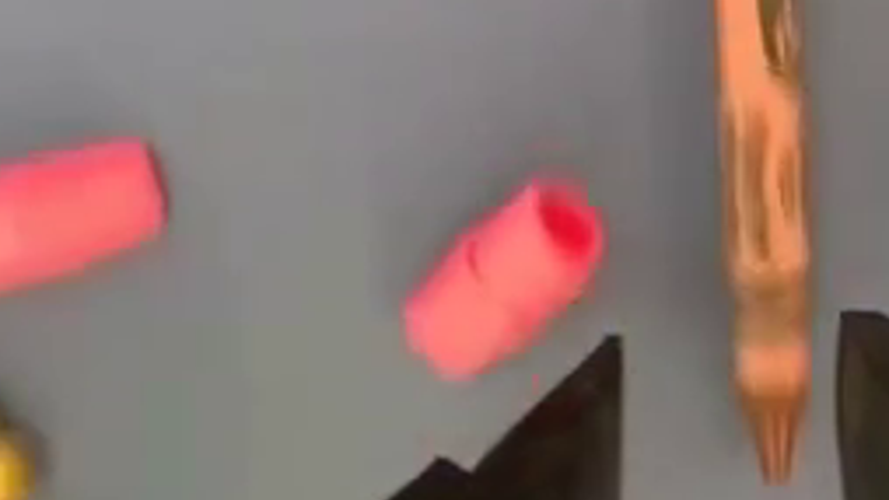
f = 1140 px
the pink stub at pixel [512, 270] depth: 0.11 m
